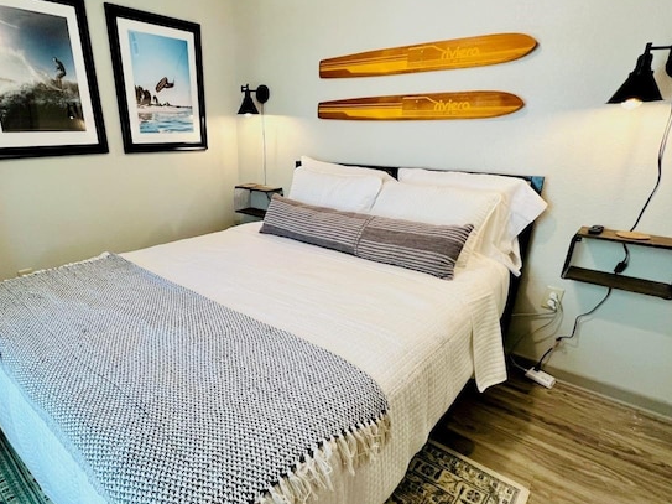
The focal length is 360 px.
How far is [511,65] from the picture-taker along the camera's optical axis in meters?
1.88

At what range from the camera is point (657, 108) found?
1.62m

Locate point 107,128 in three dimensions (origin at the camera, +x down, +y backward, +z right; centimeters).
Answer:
(-81, -234, -152)

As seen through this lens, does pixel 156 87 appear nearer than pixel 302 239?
No

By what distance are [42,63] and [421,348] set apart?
8.24 ft

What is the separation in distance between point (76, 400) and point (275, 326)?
1.91ft

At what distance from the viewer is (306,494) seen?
733mm

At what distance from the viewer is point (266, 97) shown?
2883 millimetres

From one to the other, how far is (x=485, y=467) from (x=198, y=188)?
2697 millimetres

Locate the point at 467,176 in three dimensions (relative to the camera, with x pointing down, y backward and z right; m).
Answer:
(-0.41, -2.03, 0.71)

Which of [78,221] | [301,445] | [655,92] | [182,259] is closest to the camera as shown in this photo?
[301,445]

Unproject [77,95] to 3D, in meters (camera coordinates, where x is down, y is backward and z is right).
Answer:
(-0.95, -2.16, -1.58)

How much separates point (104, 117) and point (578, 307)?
3036 mm

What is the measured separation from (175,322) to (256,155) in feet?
7.16

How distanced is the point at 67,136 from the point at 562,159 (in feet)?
9.11

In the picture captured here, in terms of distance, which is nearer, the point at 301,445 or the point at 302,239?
the point at 301,445

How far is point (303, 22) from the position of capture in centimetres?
254

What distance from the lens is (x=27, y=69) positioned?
76.9 inches

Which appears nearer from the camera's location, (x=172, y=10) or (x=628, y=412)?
(x=628, y=412)

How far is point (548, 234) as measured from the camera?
1.97 meters

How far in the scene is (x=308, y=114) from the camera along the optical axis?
269 cm

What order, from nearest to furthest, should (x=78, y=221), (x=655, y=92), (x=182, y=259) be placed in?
(x=655, y=92) → (x=182, y=259) → (x=78, y=221)

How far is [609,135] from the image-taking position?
1.73m
